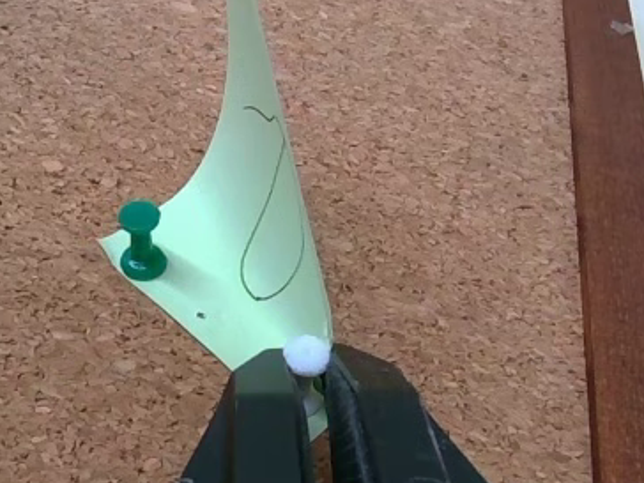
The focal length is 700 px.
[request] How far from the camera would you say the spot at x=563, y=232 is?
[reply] approx. 146 mm
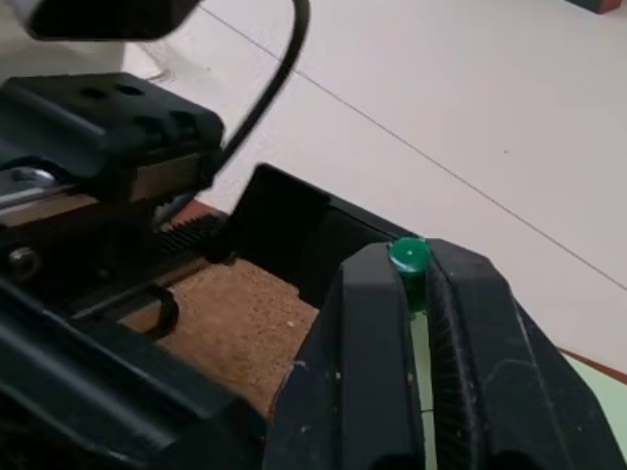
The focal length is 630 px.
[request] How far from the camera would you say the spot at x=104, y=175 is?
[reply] approx. 118 mm
